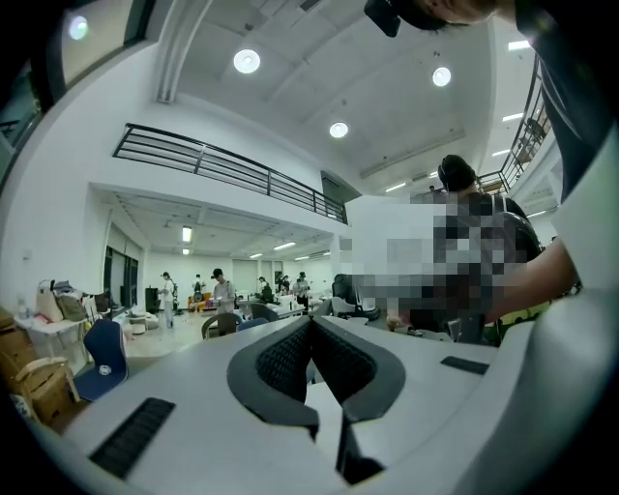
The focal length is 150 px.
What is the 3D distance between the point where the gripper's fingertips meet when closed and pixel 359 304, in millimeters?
4026

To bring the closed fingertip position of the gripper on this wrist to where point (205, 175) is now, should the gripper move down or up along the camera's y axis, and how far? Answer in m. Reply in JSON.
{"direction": "up", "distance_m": 1.500}

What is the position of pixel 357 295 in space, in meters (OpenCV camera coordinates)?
(1.225, 1.360, 3.692)

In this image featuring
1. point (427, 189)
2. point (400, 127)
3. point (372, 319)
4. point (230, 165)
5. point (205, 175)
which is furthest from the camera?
point (427, 189)

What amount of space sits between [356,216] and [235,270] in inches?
269.39

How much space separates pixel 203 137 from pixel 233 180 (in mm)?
1327

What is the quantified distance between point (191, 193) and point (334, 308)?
10.567 ft

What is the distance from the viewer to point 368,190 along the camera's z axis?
28.464 feet

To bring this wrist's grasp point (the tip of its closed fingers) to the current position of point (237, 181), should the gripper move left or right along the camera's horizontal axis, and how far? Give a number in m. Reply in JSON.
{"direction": "left", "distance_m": 1.741}

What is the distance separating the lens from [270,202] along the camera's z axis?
329.7 centimetres

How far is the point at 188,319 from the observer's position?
4704mm

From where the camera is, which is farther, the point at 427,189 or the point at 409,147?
the point at 427,189

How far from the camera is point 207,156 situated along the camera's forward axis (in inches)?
98.51

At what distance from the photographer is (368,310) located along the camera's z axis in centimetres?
351.9

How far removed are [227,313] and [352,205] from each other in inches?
211.52

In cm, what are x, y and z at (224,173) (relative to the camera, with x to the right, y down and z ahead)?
(-191.6, -157.9, 275.4)

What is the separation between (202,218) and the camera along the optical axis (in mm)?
2871

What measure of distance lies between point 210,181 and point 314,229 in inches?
118.03

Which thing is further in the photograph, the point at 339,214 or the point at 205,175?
the point at 339,214

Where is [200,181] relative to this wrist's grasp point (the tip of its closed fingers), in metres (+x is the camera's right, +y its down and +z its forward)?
(-2.073, -1.240, 2.092)

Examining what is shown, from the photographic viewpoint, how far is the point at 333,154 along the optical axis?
20.006ft

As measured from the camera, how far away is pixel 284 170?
425.2 cm

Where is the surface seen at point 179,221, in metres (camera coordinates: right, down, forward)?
(-3.678, -0.639, 3.210)

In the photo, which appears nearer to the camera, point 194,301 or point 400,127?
point 400,127

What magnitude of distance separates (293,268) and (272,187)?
17.469 ft

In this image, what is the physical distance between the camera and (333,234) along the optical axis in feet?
16.692

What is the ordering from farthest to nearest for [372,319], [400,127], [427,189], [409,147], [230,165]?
[427,189]
[409,147]
[400,127]
[372,319]
[230,165]
